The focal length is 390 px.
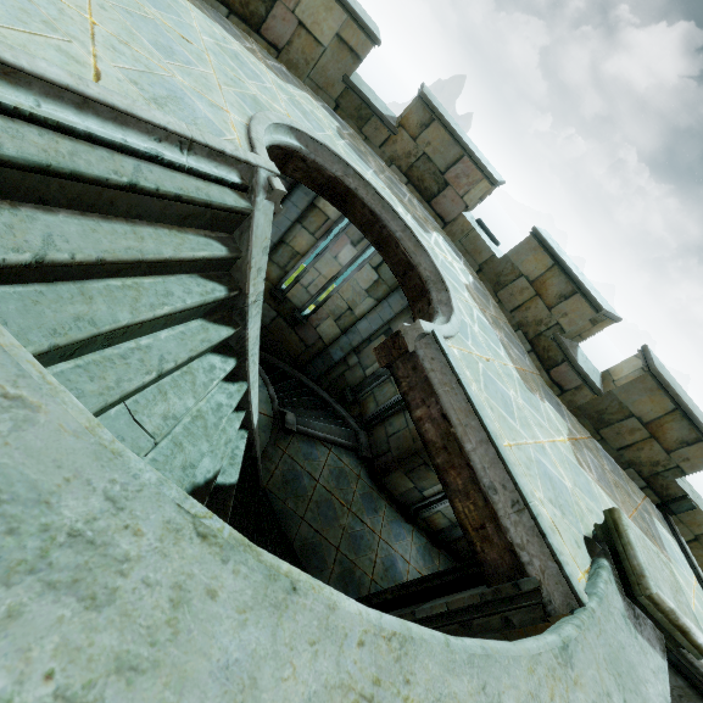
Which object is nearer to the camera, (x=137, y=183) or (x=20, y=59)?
(x=20, y=59)

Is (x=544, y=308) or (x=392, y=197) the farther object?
(x=544, y=308)

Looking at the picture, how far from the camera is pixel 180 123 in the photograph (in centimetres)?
283

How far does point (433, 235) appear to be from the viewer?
7.71 metres

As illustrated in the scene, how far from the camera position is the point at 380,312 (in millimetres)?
9880

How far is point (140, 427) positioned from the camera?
2.79 meters

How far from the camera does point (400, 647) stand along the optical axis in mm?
1574

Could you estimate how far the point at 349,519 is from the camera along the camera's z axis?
809 cm

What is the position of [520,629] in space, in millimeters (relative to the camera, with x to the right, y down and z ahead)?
(1311, 2156, 3092)

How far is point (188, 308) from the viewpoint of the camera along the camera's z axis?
10.1 feet

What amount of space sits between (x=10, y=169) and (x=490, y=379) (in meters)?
4.78

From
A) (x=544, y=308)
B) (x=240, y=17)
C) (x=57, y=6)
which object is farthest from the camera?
(x=544, y=308)

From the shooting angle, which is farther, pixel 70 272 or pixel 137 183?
pixel 137 183

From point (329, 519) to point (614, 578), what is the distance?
511cm

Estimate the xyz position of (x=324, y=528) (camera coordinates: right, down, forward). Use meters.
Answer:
(-0.53, 3.40, 7.52)

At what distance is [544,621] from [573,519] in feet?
5.07

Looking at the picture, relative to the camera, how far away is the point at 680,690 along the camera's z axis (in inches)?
175

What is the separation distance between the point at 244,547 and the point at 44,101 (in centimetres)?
264

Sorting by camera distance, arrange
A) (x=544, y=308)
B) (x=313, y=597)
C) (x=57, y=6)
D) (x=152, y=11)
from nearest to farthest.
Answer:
(x=313, y=597)
(x=57, y=6)
(x=152, y=11)
(x=544, y=308)

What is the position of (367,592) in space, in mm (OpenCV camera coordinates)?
(288, 4536, 7380)

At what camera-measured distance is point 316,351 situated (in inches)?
439

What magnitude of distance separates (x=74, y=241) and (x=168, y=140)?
1.05 metres

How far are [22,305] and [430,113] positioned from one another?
27.0 feet
